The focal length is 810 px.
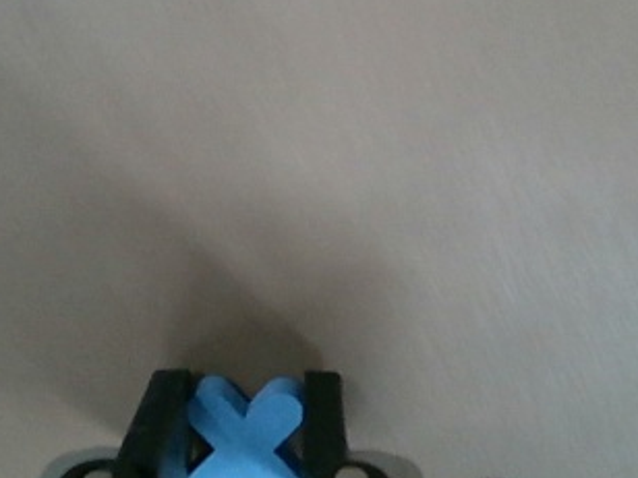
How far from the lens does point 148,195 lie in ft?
0.504

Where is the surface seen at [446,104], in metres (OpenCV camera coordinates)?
(0.024, -0.026, 0.153)

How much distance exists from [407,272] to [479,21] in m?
0.050

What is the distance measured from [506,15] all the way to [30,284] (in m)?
0.105

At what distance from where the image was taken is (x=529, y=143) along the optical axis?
15.6 centimetres

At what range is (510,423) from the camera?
168 millimetres

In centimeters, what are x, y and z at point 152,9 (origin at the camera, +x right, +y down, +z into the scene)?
(-3.1, -4.3, 14.6)

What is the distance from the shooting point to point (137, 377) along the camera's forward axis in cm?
16.2

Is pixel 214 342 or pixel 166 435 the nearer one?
pixel 166 435

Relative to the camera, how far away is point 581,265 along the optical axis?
6.37 inches

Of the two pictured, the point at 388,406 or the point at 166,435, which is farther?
the point at 388,406

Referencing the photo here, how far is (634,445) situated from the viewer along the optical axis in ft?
0.561

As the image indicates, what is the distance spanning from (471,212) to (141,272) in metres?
0.065

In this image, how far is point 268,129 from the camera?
5.99 inches

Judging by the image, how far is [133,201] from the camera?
0.154 m

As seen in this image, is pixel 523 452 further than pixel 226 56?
Yes

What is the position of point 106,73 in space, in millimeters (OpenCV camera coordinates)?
(-40, -31, 148)

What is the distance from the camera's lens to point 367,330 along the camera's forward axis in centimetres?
16.2

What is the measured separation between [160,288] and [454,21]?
7.7cm

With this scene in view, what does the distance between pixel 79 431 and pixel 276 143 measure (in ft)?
0.228

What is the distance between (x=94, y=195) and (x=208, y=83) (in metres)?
0.031
